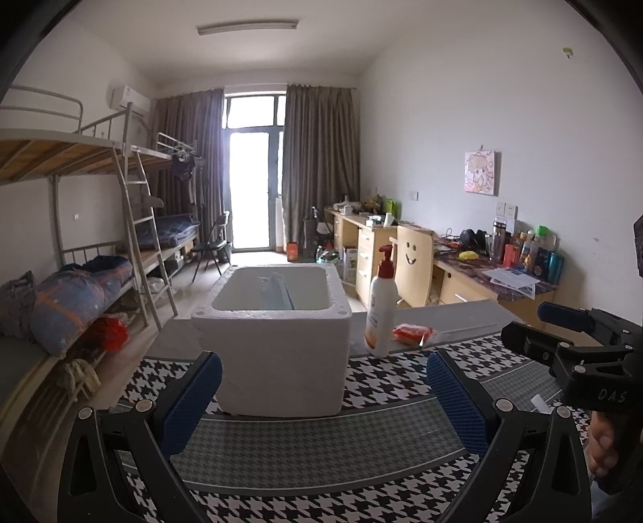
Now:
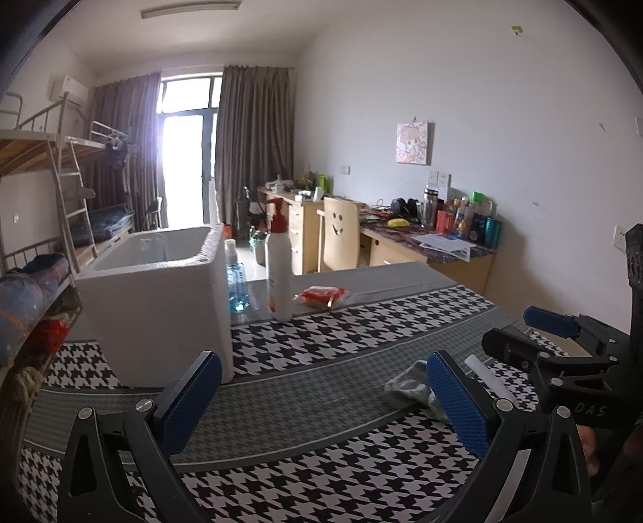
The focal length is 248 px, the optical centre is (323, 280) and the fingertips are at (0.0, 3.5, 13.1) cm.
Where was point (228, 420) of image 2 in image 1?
[338, 448]
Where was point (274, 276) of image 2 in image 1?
[378, 317]
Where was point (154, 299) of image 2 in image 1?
[286, 345]
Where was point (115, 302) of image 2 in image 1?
[241, 343]
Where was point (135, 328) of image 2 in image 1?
[258, 367]
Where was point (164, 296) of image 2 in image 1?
[299, 343]
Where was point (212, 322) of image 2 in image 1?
[340, 365]
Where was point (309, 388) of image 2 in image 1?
[408, 421]
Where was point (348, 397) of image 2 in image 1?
[440, 429]
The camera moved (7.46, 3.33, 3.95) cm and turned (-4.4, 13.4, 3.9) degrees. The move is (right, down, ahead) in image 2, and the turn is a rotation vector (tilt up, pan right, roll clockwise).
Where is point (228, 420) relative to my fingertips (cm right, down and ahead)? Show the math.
In image 1: (338, 448)
Lens distortion: too large to triangulate
Depth by eye ≈ 22.6 cm
Right of the camera ≈ -10.4 cm
Down from the camera ≈ 15.3 cm
Offset = (right, down, depth) - fingertips = (-10.4, 15.3, 22.6) - (0.0, 3.5, 13.1) = (-10.4, 11.8, 9.5) cm
If I closed now, would that point be between the fingertips? no
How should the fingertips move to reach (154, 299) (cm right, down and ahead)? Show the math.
In image 1: (286, 345)
Lens distortion: too large to triangulate
Depth by eye ≈ 20.0 cm
Right of the camera ≈ -16.4 cm
Down from the camera ≈ 1.9 cm
Offset = (right, down, depth) - fingertips = (-16.4, 1.9, 20.0) - (0.0, 3.5, 13.1) = (-16.4, -1.6, 6.9) cm
If I closed now, would that point be between the fingertips? no
